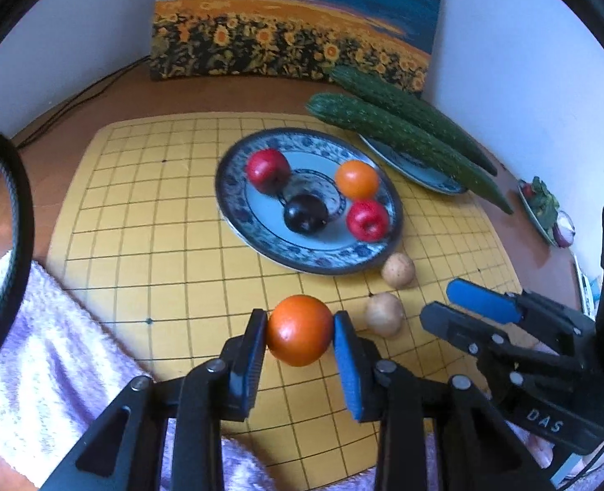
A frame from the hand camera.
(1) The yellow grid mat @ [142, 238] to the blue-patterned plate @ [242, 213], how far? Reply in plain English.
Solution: Around 7 cm, point to point.
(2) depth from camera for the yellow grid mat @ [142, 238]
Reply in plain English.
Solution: About 15 cm from the camera.
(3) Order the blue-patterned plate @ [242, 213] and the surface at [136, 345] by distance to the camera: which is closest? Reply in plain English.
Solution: The surface at [136, 345] is closest.
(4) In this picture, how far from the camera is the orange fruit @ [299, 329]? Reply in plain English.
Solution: Close to 10 cm.
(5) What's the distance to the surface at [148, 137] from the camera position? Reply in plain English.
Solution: I'd say 20 cm.
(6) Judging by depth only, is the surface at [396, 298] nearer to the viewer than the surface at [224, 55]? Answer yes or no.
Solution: yes
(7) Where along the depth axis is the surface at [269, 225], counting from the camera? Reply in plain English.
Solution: I'd say 17 cm.
